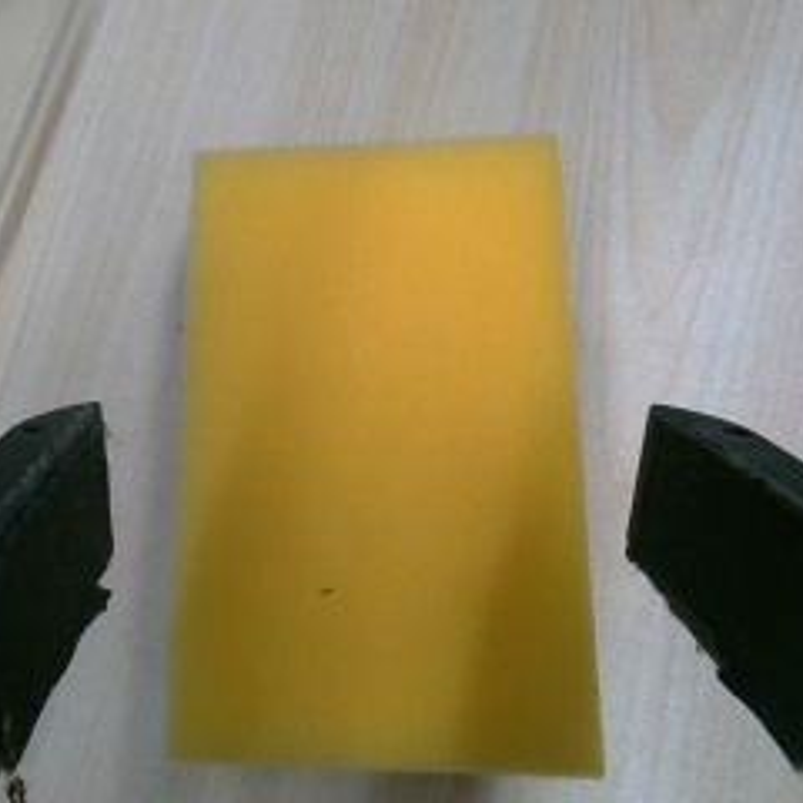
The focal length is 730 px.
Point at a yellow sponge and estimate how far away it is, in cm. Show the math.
Pixel: (379, 453)
Endpoints: (182, 456), (580, 456)
Apparent size = 580 - 182 = 398 px
Real size ≈ 6.8 cm
Depth = focal length · real size / apparent size = 730 · 6.8 / 398 = 12.5 cm
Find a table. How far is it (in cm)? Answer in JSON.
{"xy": [771, 202], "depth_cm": 16.3}
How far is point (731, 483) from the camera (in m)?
0.080
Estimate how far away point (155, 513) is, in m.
0.160
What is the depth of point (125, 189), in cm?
17.9
